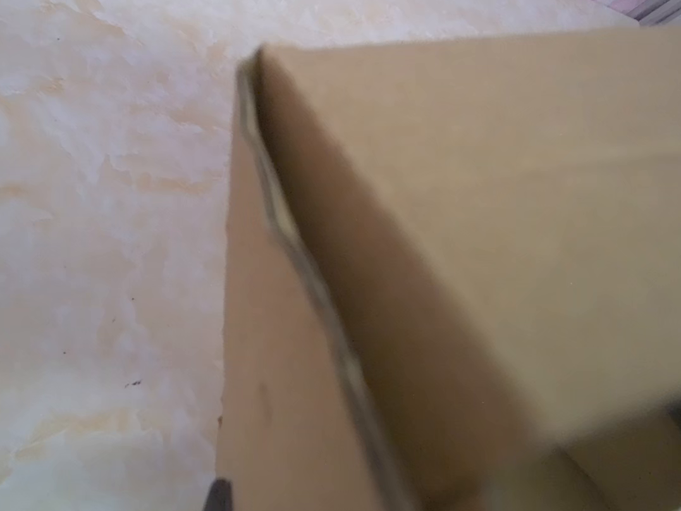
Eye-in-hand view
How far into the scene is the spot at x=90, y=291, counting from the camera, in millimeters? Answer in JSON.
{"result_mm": 224}
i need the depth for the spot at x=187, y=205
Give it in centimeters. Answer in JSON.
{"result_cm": 27.3}
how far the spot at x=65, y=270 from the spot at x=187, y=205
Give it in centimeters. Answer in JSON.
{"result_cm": 8.8}
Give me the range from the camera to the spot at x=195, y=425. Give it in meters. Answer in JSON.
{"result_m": 0.239}
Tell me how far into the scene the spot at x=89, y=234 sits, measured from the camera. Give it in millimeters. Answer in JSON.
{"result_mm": 232}
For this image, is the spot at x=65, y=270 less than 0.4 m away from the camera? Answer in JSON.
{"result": true}
